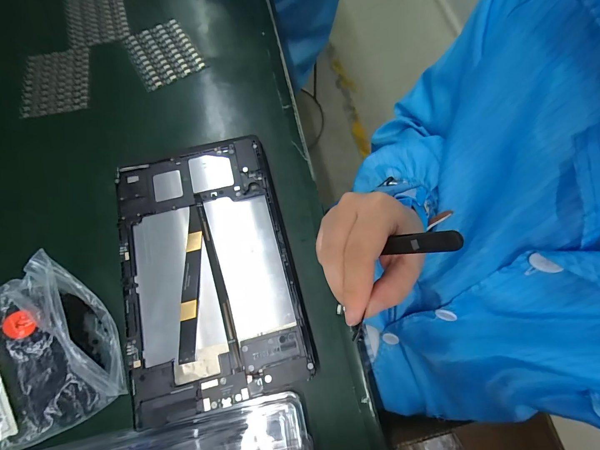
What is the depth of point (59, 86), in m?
0.364
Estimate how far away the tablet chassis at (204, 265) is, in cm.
26.8
